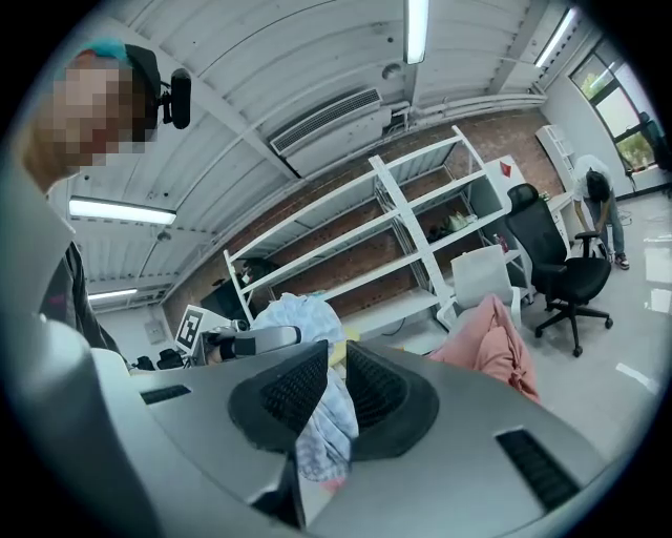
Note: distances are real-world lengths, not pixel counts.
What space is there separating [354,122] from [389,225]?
4.208 ft

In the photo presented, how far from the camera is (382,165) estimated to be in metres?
1.30

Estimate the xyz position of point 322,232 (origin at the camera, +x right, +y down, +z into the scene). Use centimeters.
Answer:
(-17.9, -46.5, 214.4)

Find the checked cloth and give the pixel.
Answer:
[298, 315]

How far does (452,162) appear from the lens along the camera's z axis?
1.70m

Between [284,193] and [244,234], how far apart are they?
1016mm

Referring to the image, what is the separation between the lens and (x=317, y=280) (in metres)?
2.20

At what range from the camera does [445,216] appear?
1738 mm

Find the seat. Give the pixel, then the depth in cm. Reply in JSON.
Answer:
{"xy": [460, 315], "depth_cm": 111.1}

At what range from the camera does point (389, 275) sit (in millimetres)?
1979

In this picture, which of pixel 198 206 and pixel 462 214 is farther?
pixel 198 206

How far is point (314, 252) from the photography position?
59.07 inches

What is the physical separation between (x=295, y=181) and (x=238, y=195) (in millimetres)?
973

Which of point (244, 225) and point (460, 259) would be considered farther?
point (244, 225)

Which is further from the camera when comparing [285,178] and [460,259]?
[285,178]

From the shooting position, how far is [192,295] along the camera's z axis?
9.595ft

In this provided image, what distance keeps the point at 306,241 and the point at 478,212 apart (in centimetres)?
230.4

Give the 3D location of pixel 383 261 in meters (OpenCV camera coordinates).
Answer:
(0.616, -0.069, 1.982)

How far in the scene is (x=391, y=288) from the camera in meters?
1.98
